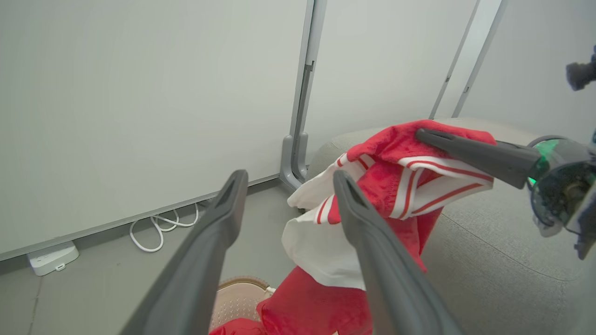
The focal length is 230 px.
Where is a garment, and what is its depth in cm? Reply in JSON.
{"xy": [410, 179], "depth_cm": 18.5}
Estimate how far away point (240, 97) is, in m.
0.656
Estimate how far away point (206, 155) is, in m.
0.675
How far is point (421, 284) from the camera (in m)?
0.055
